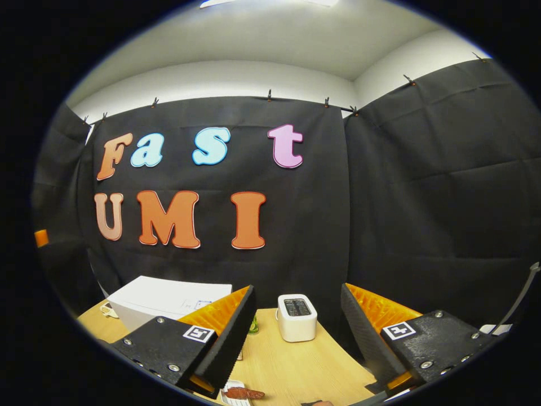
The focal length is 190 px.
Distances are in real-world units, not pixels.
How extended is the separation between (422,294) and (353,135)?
109.8 cm

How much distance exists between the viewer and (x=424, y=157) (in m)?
0.54

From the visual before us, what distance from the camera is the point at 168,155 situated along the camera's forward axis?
0.82 m

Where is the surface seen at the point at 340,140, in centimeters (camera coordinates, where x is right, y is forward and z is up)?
(40.9, 96.9, 43.2)

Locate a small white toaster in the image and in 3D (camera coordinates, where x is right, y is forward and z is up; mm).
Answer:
[296, 318], at (75, 499, -451)

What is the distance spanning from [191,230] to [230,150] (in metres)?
0.49

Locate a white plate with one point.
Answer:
[235, 404]

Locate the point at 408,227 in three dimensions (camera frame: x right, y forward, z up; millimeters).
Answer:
(606, 618, -122)

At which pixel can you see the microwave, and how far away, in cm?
(159,299), 44.3 cm

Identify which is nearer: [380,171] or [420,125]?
[420,125]

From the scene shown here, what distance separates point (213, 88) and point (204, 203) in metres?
0.89

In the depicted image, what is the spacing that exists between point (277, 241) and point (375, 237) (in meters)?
0.52

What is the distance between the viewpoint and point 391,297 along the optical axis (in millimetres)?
616

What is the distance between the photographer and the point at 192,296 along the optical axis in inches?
20.00

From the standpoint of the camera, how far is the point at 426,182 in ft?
1.77

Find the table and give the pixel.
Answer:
[295,367]

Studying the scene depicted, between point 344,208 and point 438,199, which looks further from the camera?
point 344,208

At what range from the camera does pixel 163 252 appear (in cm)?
78.7

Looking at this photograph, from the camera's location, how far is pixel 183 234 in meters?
0.81

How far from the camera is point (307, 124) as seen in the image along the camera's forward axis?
972mm
